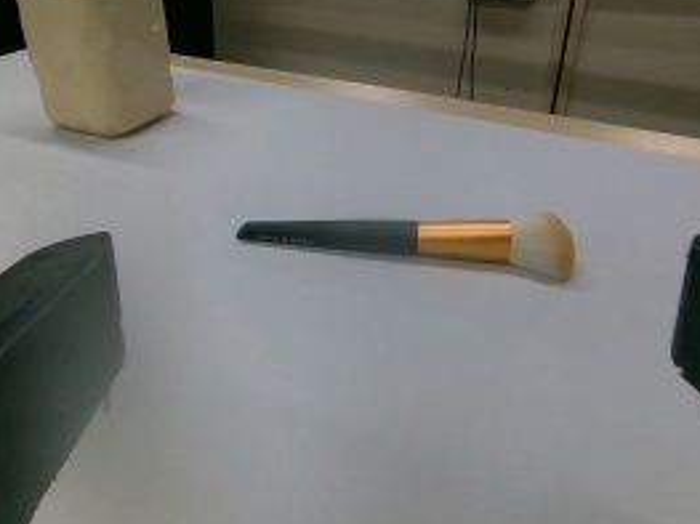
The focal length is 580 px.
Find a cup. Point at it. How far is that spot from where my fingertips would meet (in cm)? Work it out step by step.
Where the fingertips would meet: at (389, 247), depth ≈ 11.2 cm
Cup: at (99, 46), depth ≈ 39.8 cm
Forward = object depth - fingertip depth = 39.8 - 11.2 = 28.6 cm
Right of the fingertips ≈ -17.8 cm
Down from the fingertips ≈ -12.2 cm
Distance = sqrt(forward^2 + right^2 + down^2) = sqrt(28.6^2 + (-17.8)^2 + (-12.2)^2) = 35.8 cm
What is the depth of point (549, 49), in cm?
143.1
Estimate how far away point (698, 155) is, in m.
0.457
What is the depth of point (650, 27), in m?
1.321
